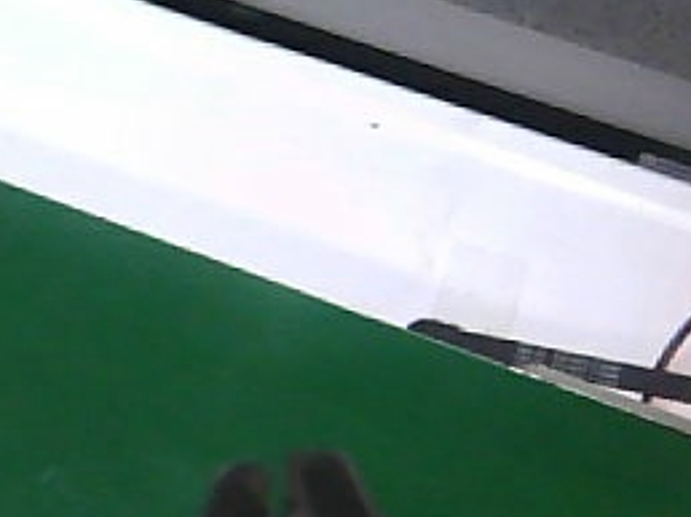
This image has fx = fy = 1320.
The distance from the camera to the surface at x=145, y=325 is 38.6 centimeters.
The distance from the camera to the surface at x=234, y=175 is 51.7 centimeters.
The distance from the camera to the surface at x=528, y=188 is 52.9 centimeters.
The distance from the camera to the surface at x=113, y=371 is 37.6 centimeters.
